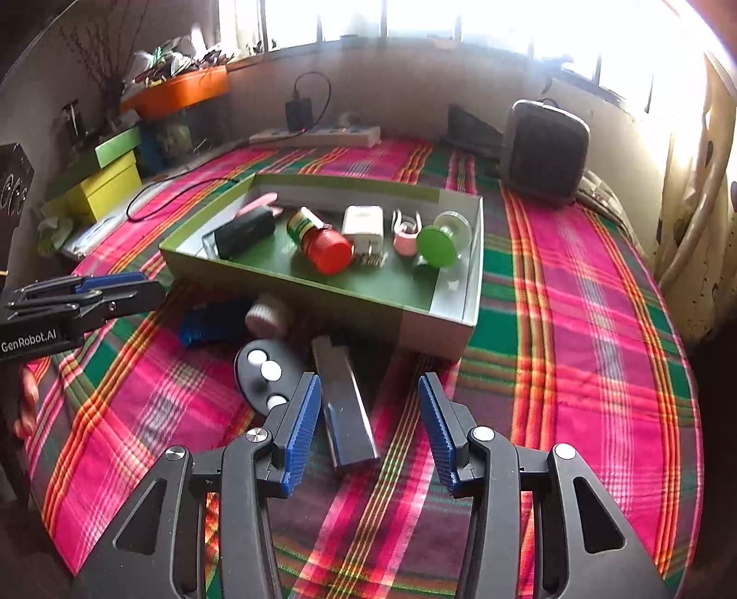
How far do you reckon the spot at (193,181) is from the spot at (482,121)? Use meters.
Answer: I'd say 0.508 m.
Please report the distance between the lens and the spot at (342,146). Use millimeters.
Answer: Roughly 438 mm.
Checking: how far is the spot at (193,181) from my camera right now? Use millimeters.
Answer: 383 mm.
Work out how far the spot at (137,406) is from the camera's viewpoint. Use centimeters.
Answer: Estimated at 13.3 cm.
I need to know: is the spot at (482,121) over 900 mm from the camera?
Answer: nope
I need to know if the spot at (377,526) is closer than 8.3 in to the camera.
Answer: yep
